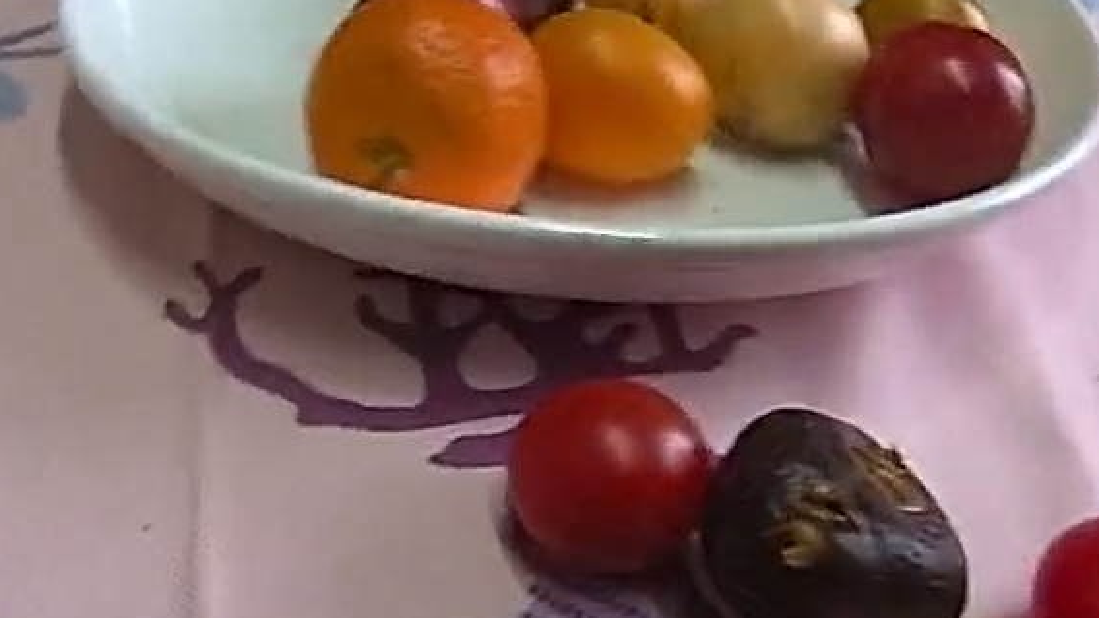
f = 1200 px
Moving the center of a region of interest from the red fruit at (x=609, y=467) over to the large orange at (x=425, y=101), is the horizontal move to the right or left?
left
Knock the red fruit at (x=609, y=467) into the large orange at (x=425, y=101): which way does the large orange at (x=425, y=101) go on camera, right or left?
left
